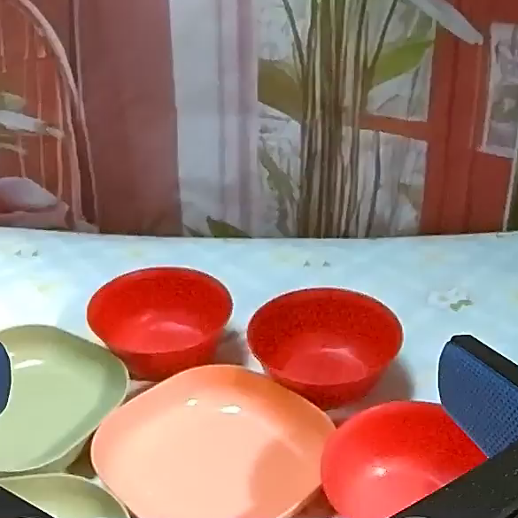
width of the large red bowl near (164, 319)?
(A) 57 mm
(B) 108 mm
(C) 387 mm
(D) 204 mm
B
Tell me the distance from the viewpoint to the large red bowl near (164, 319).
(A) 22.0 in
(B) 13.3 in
A
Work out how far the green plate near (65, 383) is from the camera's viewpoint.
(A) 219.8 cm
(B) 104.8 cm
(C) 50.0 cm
C
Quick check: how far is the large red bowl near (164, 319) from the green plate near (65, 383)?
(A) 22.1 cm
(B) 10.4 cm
B
